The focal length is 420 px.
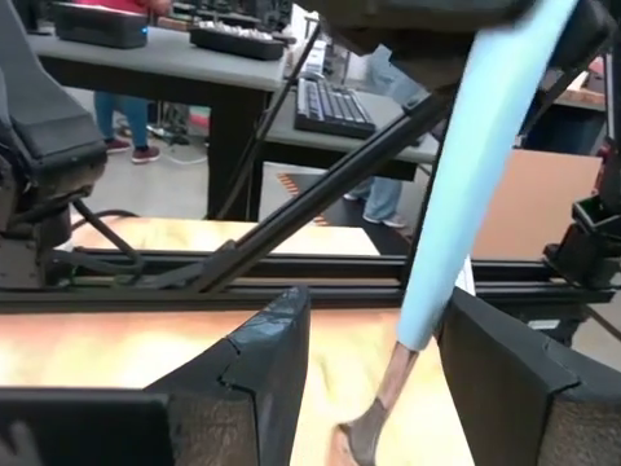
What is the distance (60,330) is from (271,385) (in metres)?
0.34

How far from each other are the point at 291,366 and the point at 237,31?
871 mm

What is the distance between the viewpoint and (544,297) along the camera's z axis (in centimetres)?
47.1

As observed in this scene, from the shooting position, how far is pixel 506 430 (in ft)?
0.23

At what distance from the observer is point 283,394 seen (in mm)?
74

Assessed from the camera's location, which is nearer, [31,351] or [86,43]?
[31,351]

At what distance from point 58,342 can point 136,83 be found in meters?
0.47

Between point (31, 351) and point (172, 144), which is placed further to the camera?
point (172, 144)

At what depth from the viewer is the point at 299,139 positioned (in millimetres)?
691

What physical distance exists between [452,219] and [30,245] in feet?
1.13

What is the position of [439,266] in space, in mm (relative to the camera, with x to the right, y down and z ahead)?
(29, 7, 93)

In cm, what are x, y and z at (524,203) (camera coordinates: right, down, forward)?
(95.5, -13.0, 181.8)

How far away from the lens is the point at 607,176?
0.46 metres

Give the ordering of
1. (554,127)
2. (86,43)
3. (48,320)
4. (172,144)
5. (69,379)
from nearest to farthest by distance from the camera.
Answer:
(69,379)
(48,320)
(86,43)
(554,127)
(172,144)

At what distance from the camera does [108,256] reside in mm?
405

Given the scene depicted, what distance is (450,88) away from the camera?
0.13 meters

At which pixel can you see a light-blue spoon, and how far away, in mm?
[475, 194], 86 mm

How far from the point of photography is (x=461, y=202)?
0.09 metres
